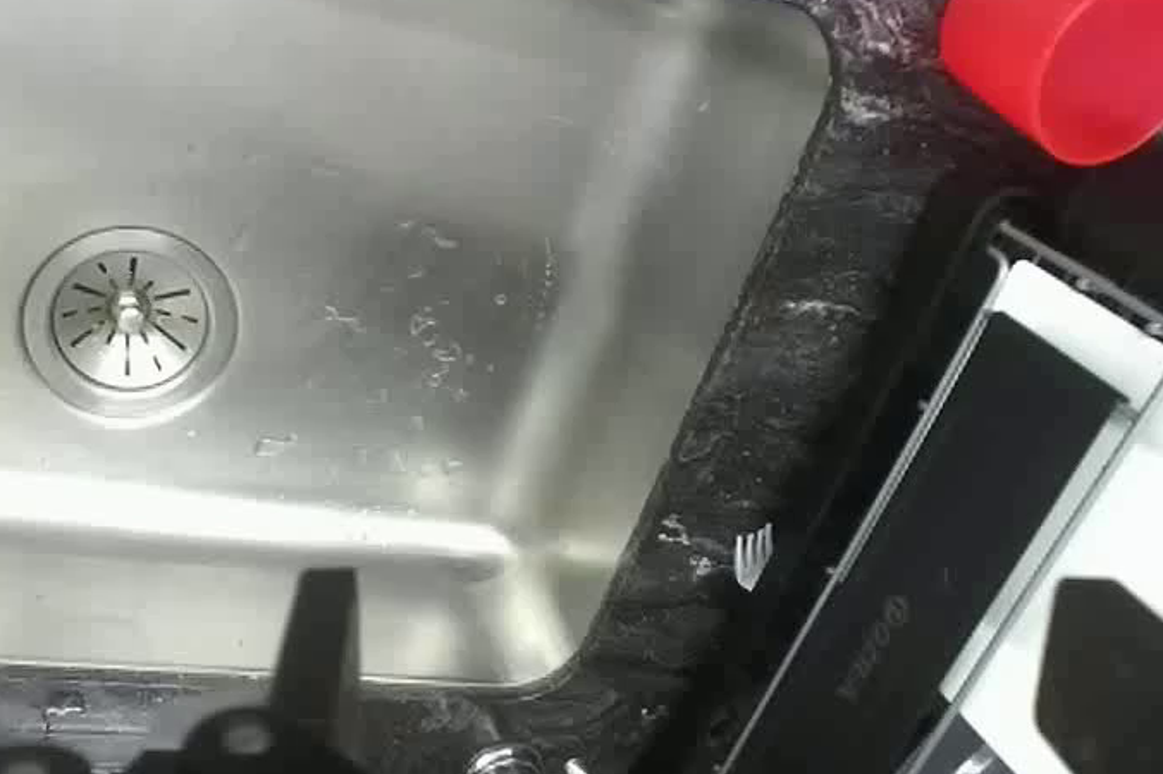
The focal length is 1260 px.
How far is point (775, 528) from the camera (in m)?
0.720
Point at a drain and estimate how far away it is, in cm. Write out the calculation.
Pixel: (128, 317)
Edges: (21, 324), (234, 324)
Size in the image = 234 - 21 = 213 px
Physical size ≈ 11.5 cm
Depth = focal length * physical size / size in the image = 1260 * 11.5 / 213 = 68.0 cm
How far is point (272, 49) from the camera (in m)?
0.642
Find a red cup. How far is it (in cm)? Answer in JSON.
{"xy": [1076, 38], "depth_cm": 53.3}
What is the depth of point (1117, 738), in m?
0.144
